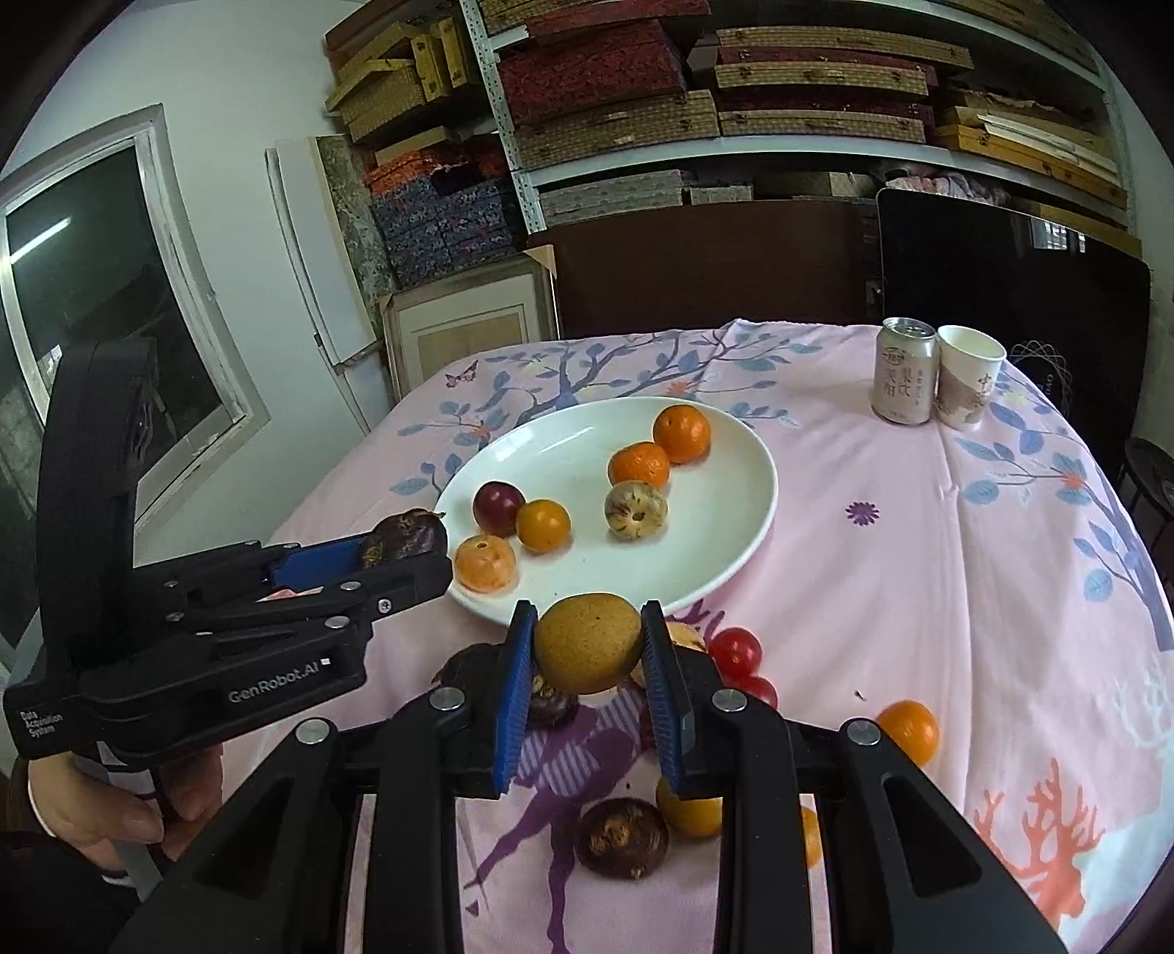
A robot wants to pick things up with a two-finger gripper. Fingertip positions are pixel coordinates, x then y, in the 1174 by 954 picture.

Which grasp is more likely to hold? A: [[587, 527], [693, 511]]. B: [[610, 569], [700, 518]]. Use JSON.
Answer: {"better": "A", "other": "slips"}

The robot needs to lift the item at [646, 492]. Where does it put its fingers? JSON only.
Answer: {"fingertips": [[586, 532], [696, 518]]}

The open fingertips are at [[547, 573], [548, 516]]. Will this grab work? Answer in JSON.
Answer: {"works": true}

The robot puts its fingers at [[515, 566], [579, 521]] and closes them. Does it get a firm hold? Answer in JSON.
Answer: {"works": false, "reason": "blocked"}

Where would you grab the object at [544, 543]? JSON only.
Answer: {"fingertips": [[514, 537], [586, 549]]}

